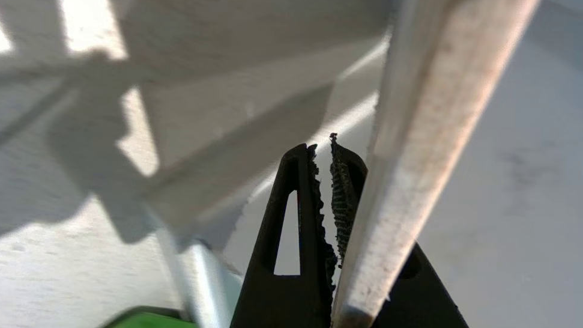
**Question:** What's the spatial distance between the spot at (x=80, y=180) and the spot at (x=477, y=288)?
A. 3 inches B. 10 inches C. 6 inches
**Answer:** B. 10 inches

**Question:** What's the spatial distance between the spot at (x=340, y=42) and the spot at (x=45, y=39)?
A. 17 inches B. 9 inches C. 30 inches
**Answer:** B. 9 inches

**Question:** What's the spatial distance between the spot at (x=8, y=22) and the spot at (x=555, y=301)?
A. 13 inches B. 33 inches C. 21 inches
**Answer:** A. 13 inches

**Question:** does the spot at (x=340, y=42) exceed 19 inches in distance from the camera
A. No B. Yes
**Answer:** A. No

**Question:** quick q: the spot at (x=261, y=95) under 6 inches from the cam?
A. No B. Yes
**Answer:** A. No

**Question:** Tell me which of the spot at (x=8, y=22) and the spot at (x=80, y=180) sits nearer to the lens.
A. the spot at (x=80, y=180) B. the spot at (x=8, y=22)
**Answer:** B. the spot at (x=8, y=22)

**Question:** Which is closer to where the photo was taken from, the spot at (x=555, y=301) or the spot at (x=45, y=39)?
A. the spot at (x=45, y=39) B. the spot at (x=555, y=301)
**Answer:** A. the spot at (x=45, y=39)

